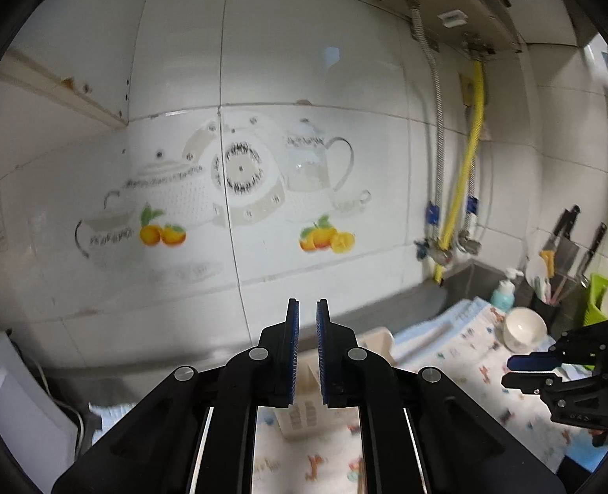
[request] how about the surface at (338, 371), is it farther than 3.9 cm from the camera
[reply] yes
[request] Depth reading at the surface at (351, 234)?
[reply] 39.7 cm
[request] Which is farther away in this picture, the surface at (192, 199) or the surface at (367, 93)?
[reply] the surface at (367, 93)
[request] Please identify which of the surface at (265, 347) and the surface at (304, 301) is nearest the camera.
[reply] the surface at (265, 347)
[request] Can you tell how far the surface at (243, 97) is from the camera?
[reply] 26.4 cm
